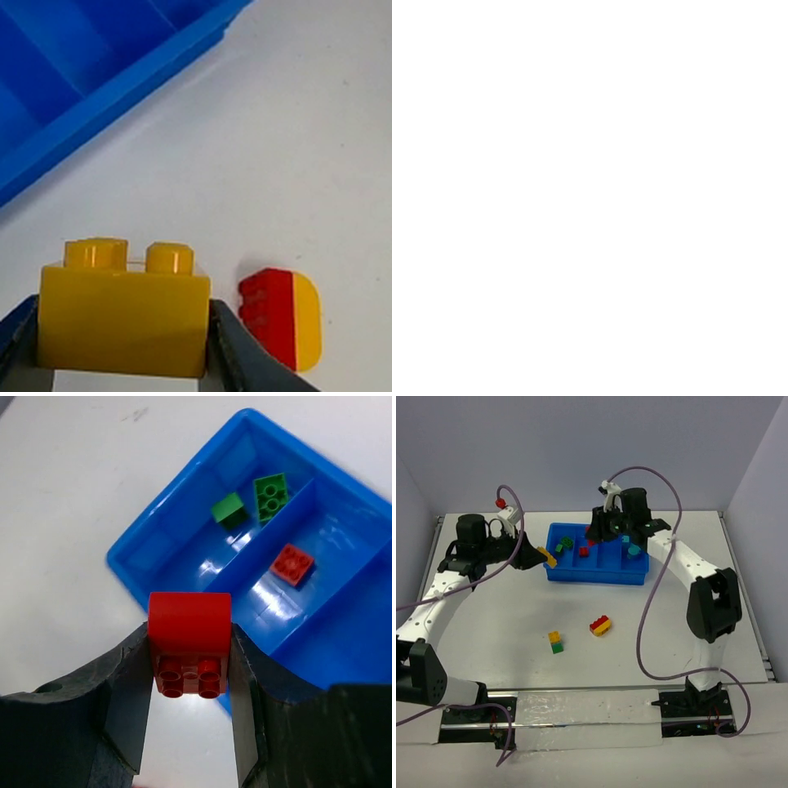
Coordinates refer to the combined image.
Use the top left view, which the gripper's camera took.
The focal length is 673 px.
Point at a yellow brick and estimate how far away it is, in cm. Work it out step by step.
Location: (118, 310)
Opposite edges: (37, 301), (207, 312)
Span in the image = sqrt((207 - 37)^2 + (312 - 301)^2) = 170 px
Real span ≈ 3.1 cm
Distance = focal length * real span / span in the image = 673 * 3.1 / 170 = 12.3 cm
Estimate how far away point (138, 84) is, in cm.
35.6
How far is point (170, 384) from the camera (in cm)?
40.2
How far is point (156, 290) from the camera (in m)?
0.122
